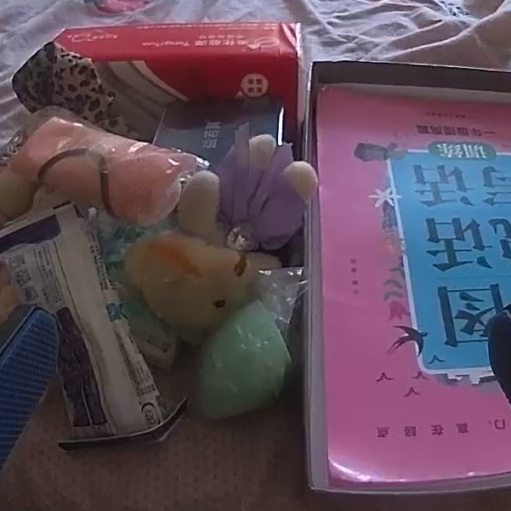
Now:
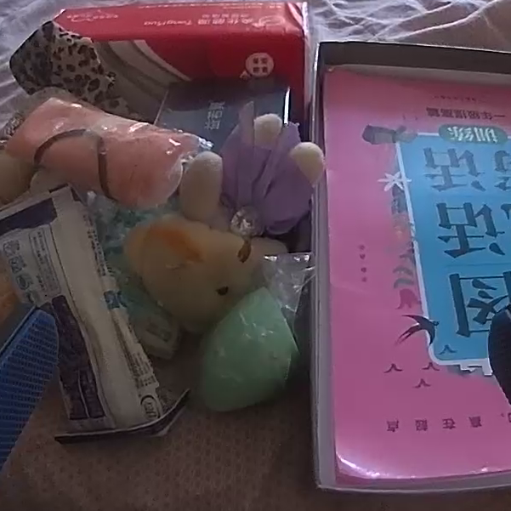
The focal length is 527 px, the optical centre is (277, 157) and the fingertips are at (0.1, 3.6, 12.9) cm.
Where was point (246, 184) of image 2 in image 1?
[242, 202]
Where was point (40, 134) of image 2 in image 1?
[43, 153]
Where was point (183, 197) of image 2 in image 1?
[181, 214]
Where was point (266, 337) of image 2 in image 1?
[261, 347]
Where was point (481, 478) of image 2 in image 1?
[470, 481]
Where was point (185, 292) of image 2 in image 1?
[183, 304]
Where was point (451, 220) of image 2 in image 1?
[439, 235]
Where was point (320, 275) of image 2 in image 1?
[313, 288]
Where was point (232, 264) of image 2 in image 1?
[228, 277]
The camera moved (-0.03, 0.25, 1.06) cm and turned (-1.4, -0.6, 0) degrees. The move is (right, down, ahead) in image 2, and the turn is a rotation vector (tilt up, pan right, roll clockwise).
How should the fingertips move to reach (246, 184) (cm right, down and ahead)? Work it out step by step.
Same point in image 1: (242, 202)
Lens distortion: small
Without the rotation = (242, 202) rotated by (1.4, 0.6, 0) degrees = (248, 189)
Parallax in y = 189 - 184 = 5 px, too small to triangulate
Depth by eye ≈ 22.6 cm
Right of the camera = (x - centre x) · depth / focal length = (246 - 277) · 22.6 / 527 = -1.3 cm
Down from the camera = (y - centre y) · depth / focal length = (184 - 157) · 22.6 / 527 = 1.2 cm
Offset = (right, down, depth) - fingertips = (-1.3, 1.2, 22.6) - (0.1, 3.6, 12.9) = (-1.4, -2.4, 9.7) cm
Is that point where the fingertips would close? no
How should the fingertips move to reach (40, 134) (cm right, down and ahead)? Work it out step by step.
Same point in image 1: (43, 153)
Lens distortion: too large to triangulate
Depth by eye ≈ 23.8 cm
Right of the camera ≈ -11.6 cm
Down from the camera ≈ -1.1 cm
Offset = (right, down, depth) - fingertips = (-11.6, -1.1, 23.8) - (0.1, 3.6, 12.9) = (-11.7, -4.7, 10.9) cm
Is that point where the fingertips would close? no
